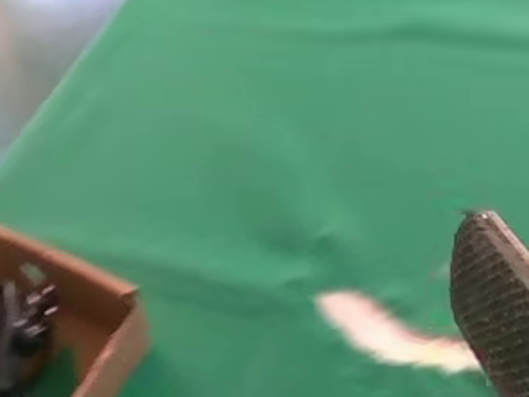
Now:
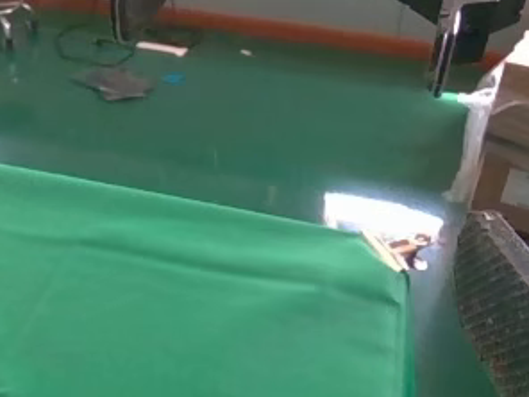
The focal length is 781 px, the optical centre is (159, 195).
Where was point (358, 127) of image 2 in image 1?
out of view
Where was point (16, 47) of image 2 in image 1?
out of view
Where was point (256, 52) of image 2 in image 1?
out of view
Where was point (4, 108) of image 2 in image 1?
out of view
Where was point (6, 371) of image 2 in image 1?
[325, 206]
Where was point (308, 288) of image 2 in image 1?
out of view
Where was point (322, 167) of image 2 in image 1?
out of view
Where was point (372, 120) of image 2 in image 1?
out of view
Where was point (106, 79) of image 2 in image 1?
out of view
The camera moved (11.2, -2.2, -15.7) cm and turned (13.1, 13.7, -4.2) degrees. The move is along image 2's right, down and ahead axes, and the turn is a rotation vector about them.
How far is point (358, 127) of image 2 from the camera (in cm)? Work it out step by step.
Same point in image 1: out of view, so can't triangulate
Depth by eye ≈ 266.0 cm
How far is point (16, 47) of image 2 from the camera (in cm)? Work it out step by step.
Same point in image 1: out of view, so can't triangulate
Depth by eye ≈ 317.9 cm
